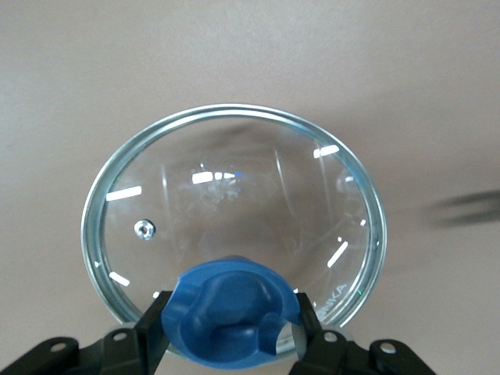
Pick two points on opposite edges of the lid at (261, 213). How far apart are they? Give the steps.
Real size ≈ 16.9 cm
Opposite edges: (85, 211), (384, 216)
Apparent size = √((384 − 85)² + (216 − 211)²) = 299 px
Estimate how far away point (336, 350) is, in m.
0.104
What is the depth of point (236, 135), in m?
0.252
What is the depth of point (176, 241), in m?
0.277
